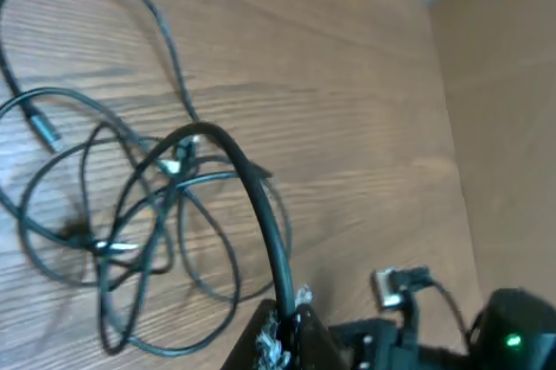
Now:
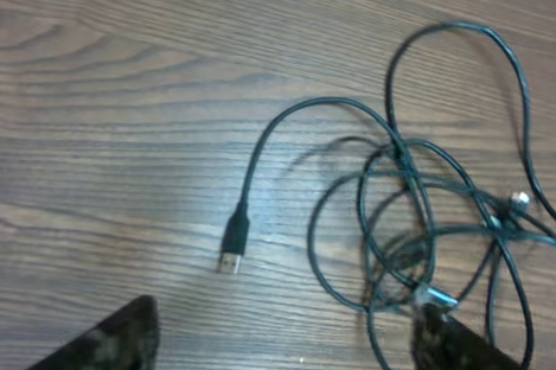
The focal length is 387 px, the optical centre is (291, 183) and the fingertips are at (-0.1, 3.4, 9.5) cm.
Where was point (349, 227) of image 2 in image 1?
out of view
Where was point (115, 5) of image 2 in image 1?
out of view
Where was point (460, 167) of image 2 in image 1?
[117, 118]
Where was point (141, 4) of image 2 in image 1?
out of view
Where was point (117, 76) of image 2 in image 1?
out of view
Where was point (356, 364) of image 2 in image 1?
[46, 355]
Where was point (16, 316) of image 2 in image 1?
out of view
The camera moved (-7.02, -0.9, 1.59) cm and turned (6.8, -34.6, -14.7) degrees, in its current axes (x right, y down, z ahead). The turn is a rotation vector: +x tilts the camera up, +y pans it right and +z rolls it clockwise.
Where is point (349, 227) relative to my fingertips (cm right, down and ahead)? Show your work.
In image 1: out of view, so can't triangulate
Depth ~ 29.4 cm
Right of the camera = (x - centre x) * depth / focal length = (349 - 291) * 29.4 / 387 = 4.4 cm
Down from the camera = (y - centre y) * depth / focal length = (227 - 183) * 29.4 / 387 = 3.3 cm
From the fingertips = (right, down, depth) - fingertips = (4.4, 3.3, 29.4) - (-0.1, 3.4, 9.5) = (4.5, -0.1, 19.9) cm
Would the fingertips close on that exact spot? no
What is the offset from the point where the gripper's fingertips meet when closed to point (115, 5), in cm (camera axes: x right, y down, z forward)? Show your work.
In image 1: out of view, so can't triangulate
Depth ~ 26.7 cm
Right of the camera ~ -12.3 cm
Down from the camera ~ -12.5 cm
From the fingertips = (right, down, depth) - fingertips = (-12.3, -12.5, 26.7) - (-0.1, 3.4, 9.5) = (-12.2, -15.9, 17.2) cm
Would the fingertips close on that exact spot? no
